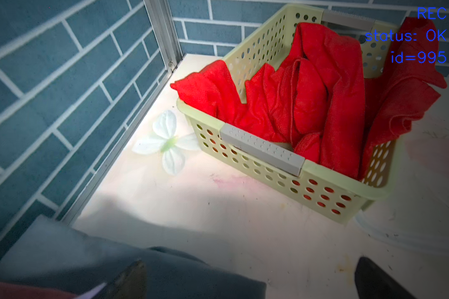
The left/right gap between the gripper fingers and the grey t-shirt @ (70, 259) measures 13.4 cm left.
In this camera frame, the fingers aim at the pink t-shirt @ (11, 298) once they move down.
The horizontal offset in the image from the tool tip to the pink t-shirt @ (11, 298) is 15.7 cm left.
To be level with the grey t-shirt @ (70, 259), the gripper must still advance 4.4 cm.
